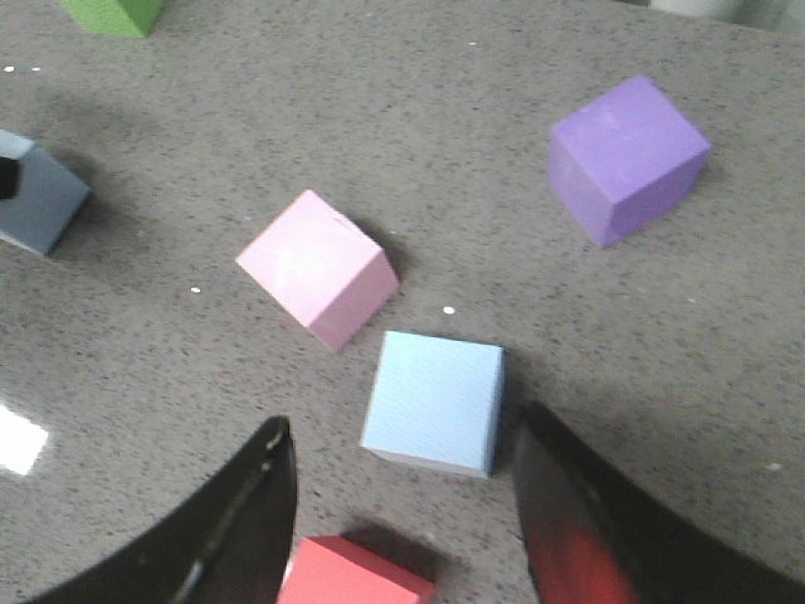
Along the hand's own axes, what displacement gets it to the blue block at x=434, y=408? right by 1.3 cm / down by 8.8 cm / forward by 16.1 cm
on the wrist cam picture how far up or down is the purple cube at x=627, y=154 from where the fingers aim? up by 2.1 cm
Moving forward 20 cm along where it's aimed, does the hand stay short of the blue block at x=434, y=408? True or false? false
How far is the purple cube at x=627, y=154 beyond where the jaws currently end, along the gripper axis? 24.0 cm
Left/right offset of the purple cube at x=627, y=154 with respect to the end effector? right by 11.7 cm
